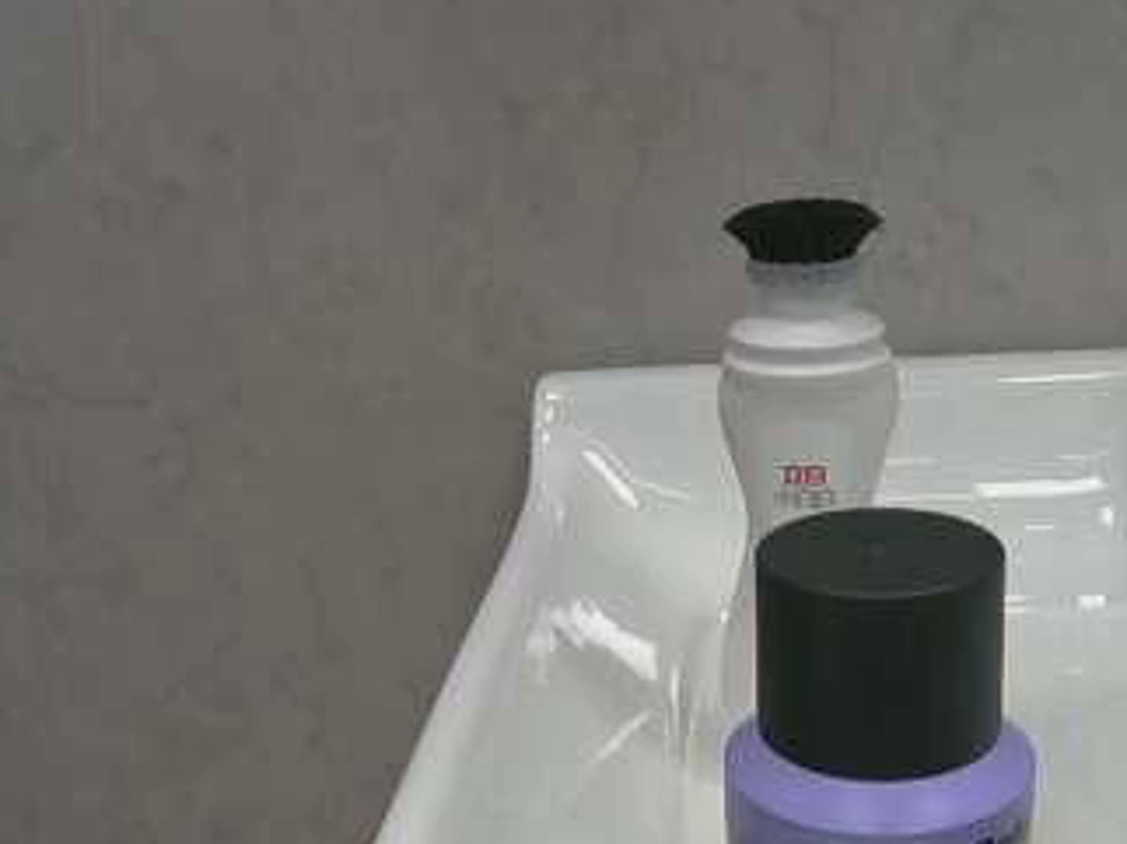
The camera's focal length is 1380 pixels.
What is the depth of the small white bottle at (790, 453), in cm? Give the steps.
Physical size: about 3.6 cm
Edge pixels: (733, 453), (883, 453)
Size in the image = 883 - 733 = 150 px
Distance from the camera = focal length * physical size / size in the image = 1380 * 3.6 / 150 = 33.1 cm
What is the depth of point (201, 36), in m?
0.475
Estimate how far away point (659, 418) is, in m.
0.496
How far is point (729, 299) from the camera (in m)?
0.510
